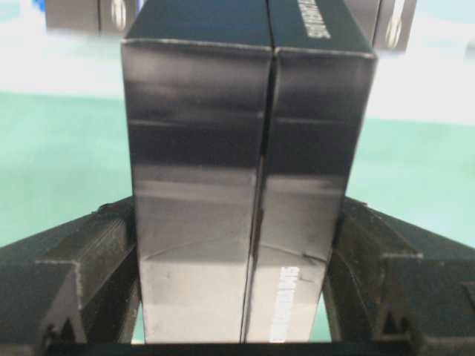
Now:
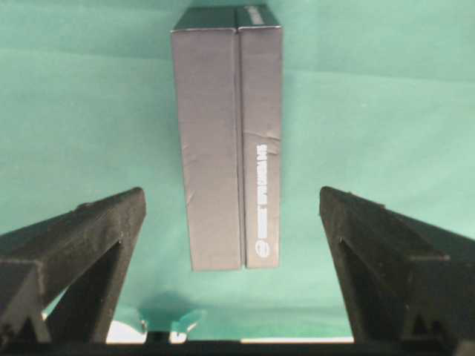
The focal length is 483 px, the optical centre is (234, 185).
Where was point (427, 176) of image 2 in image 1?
hidden
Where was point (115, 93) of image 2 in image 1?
hidden
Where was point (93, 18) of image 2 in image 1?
hidden
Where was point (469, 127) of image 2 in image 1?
[421, 202]
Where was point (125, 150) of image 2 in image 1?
hidden
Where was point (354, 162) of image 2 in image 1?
hidden
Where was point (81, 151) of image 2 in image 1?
hidden
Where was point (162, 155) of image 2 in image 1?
hidden
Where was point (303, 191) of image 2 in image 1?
hidden
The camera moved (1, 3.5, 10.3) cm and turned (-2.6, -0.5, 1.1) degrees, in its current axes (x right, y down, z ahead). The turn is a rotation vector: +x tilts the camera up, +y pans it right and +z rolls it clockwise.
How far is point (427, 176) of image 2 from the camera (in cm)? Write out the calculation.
Same point in image 1: hidden, so can't triangulate
Estimated depth ≈ 36.7 cm
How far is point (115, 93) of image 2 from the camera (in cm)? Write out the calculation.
Same point in image 1: hidden, so can't triangulate
Estimated depth ≈ 33.7 cm
